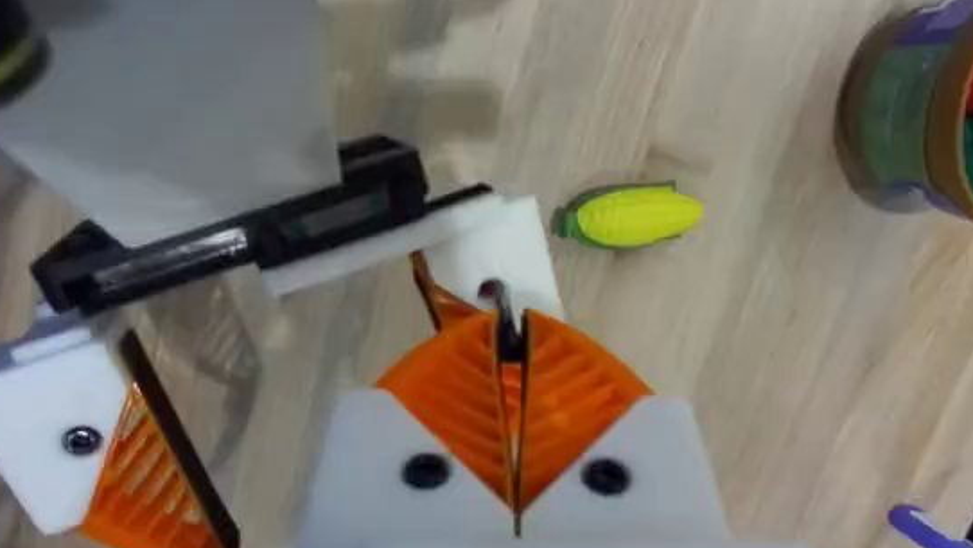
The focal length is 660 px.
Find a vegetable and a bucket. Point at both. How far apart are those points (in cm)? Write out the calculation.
Vegetable: at (631, 216), depth: about 38.1 cm
Bucket: at (896, 126), depth: about 38.3 cm
Offset across the image: about 16.5 cm
Depth offset = 38.3 - 38.1 = 0.2 cm
Straight-line distance = sqrt(offset across the image^2 + depth offset^2) = sqrt(16.5^2 + 0.2^2) = 16.5 cm
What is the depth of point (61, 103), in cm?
10.6
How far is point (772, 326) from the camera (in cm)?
46.3
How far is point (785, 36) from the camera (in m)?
0.40
